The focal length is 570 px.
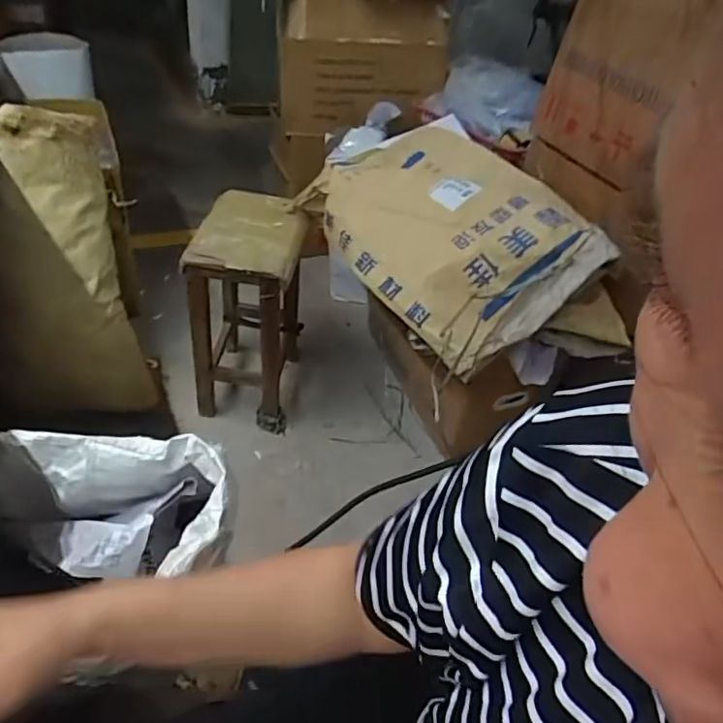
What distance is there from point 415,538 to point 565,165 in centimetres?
136.8

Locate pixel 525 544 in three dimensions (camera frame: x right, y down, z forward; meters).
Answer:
(0.076, 0.084, 0.260)

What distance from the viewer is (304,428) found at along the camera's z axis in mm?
1604

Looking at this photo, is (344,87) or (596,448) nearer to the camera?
(596,448)

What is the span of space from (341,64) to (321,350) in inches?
40.88

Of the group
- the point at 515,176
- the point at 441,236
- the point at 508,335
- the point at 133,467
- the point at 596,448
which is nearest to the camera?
the point at 596,448

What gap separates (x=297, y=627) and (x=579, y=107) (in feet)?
4.893

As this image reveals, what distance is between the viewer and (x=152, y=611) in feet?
1.162

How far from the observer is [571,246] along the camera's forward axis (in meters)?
1.159

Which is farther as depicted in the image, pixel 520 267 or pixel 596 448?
pixel 520 267

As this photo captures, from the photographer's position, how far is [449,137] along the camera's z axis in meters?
1.569

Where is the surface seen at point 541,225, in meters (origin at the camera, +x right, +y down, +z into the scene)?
(0.381, -0.288, 1.197)

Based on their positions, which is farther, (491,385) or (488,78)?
(488,78)

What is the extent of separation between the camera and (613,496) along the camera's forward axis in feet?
0.756

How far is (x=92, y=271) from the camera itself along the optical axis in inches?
55.26

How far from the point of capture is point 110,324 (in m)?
1.440

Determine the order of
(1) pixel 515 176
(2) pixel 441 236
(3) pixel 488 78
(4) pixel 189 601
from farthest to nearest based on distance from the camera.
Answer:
(3) pixel 488 78
(1) pixel 515 176
(2) pixel 441 236
(4) pixel 189 601

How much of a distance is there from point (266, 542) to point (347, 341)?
0.754 metres

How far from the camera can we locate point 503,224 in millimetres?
1208

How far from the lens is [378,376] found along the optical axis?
6.102 feet

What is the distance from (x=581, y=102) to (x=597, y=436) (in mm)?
1482

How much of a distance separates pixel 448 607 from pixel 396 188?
3.990 feet

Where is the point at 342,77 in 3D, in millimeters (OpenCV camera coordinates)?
(-68, -1024, 2036)
